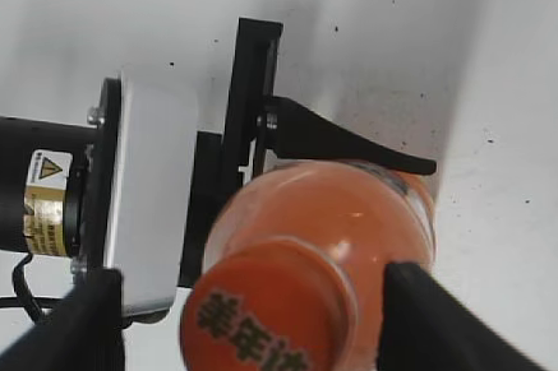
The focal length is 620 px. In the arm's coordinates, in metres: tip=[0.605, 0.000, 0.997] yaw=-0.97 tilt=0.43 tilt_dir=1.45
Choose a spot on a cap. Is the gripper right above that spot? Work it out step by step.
Cap: at (264, 333)
Spot straight below the gripper: (253, 310)
Gap right in the picture ≈ 0.007 m
Gap up in the picture ≈ 0.001 m
Picture right, in the arm's axes = (cos(yaw), sin(yaw)) = (cos(-0.97), sin(-0.97)) = (0.565, -0.825)
Picture up, in the arm's axes = (-sin(yaw), cos(yaw)) = (0.825, 0.565)
Move = gap right · picture right + gap up · picture up = 0.007 · (0.565, -0.825) + 0.001 · (0.825, 0.565) = (0.005, -0.005) m
New position = tip + move = (0.605, 0.000) + (0.005, -0.005) = (0.610, -0.005) m
Distance to move = √(0.005² + (-0.005)²) = 0.007 m
Lined up (within 0.02 m)? 0.007 < 0.02, so yes
